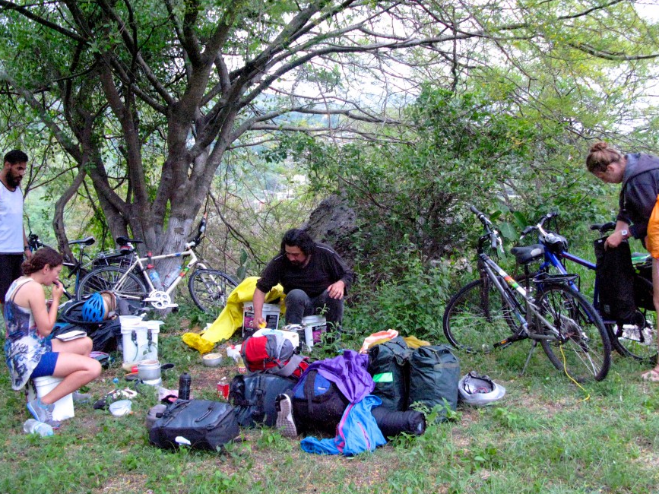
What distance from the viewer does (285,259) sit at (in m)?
5.18

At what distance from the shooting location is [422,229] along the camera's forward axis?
6.29 meters

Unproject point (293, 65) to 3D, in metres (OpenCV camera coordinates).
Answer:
(-0.39, -1.99, 6.40)

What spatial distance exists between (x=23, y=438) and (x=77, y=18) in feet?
13.2

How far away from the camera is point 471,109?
6.06 m

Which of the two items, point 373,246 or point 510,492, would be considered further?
point 373,246

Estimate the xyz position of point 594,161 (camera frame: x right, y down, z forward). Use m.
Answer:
(1.74, -0.56, 3.90)

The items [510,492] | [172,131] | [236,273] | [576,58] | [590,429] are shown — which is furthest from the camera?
[236,273]

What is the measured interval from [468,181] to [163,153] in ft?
14.5

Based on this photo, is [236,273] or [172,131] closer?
[172,131]

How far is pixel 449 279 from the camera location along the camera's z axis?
6106mm

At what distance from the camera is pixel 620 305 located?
13.2 feet

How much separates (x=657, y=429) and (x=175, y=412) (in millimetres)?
2635

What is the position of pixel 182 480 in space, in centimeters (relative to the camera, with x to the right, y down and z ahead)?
(-74, 117, 295)

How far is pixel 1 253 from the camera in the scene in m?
4.95

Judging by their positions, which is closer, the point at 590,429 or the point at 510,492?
the point at 510,492

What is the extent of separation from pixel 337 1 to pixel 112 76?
264cm

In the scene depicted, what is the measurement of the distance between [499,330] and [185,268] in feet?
12.2

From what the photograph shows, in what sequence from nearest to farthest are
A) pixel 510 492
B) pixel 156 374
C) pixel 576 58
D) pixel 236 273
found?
1. pixel 510 492
2. pixel 156 374
3. pixel 576 58
4. pixel 236 273

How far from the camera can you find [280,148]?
6.78 metres

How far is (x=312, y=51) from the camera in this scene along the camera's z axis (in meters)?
6.42

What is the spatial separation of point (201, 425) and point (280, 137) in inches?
167

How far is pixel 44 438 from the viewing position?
3.46m
